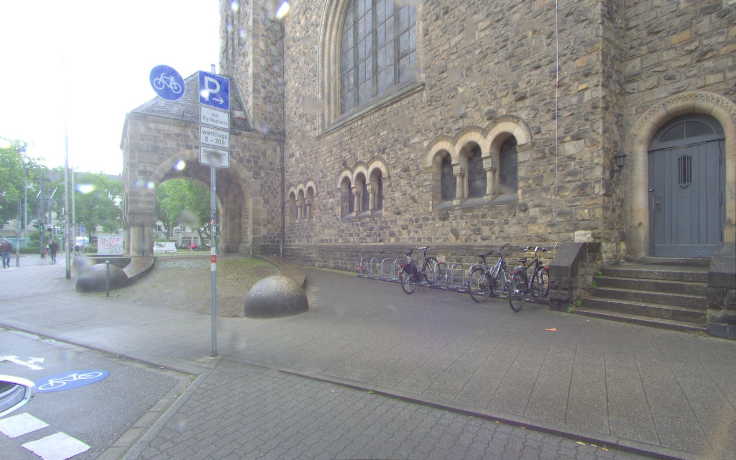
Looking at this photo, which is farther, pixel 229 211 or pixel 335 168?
pixel 229 211

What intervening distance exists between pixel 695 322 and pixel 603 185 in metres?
2.89

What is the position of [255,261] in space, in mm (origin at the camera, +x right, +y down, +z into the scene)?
(-5318, 1108, 17762)

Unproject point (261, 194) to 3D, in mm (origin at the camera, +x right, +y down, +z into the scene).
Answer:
(-5631, -2181, 19831)

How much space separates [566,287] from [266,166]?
16643 mm

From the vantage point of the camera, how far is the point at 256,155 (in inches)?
774

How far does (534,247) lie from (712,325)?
11.4 feet

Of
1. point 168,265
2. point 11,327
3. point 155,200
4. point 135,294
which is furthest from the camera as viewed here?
point 155,200

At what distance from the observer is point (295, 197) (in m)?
20.0

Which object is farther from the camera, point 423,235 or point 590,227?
point 423,235

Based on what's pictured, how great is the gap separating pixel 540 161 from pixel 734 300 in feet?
14.4

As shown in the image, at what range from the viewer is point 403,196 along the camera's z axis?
12352 millimetres

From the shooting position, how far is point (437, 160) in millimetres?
11298

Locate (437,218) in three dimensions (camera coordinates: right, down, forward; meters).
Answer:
(2.01, -0.52, 11.01)

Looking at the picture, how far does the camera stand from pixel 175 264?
624 inches

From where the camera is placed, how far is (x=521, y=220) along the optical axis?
28.9 ft

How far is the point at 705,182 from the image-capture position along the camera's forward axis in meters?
7.12

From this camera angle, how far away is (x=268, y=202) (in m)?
20.0

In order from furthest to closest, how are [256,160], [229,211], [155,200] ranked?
[229,211], [256,160], [155,200]

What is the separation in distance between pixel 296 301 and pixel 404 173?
20.9 feet

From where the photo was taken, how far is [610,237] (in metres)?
7.43

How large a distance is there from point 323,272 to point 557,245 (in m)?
8.98

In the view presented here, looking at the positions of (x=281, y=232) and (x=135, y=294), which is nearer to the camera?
(x=135, y=294)
